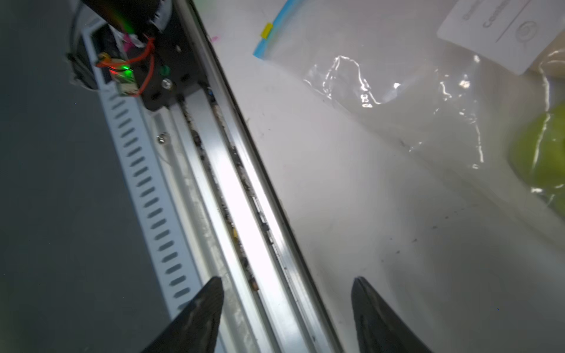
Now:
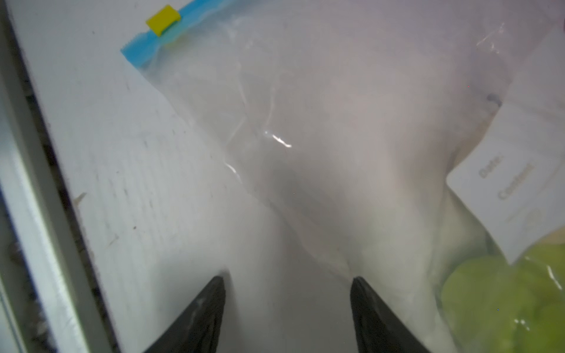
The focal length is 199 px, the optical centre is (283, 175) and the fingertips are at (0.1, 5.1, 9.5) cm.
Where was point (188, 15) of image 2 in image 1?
[276, 22]
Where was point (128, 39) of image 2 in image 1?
[255, 47]
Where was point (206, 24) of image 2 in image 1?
[286, 21]
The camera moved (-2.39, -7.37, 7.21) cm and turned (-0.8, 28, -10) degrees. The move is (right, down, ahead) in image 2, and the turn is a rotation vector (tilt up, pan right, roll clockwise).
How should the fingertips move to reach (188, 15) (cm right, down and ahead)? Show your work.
Same point in image 1: (276, 22)
Lens distortion: small, but non-square pixels can throw off triangulation
Depth ≈ 9.8 cm
Right of the camera ≈ -4.7 cm
Down from the camera ≈ -7.4 cm
From the fingertips = (right, down, depth) - fingertips = (-4.7, -7.4, 9.8) - (0.1, 5.1, 9.5) = (-4.8, -12.5, 0.3) cm
Would closing now pinch that exact spot? no
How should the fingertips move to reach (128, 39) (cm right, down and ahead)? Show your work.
Same point in image 1: (255, 47)
Lens distortion: small
Corrected for the turn = (255, 47) rotated by (0.8, -28, 10) degrees = (169, 6)
Disparity in x = 169 - 128 = 41 px
Pixels from centre = 169 - 283 = -114 px
Depth = (focal length · move right - pixels from centre · move ahead) / disparity = (199 · (-2.39) - (-114) · 7.21) / 41 = (-475.61 - (-821.94)) / 41 = 346.33 / 41 = 8.4 cm
Right of the camera ≈ -6.6 cm
Down from the camera ≈ -5.4 cm
From the fingertips = (right, down, depth) - fingertips = (-6.6, -5.4, 8.4) - (0.1, 5.1, 9.5) = (-6.7, -10.5, -1.1) cm
Would closing now pinch that exact spot? no
